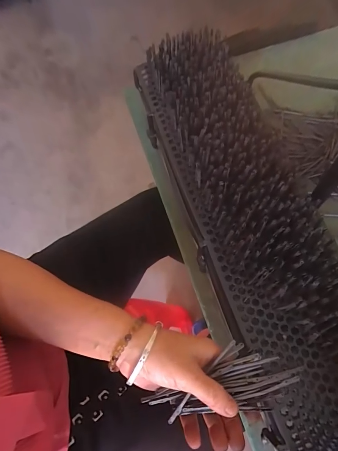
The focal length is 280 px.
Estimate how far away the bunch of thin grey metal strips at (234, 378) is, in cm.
26.9
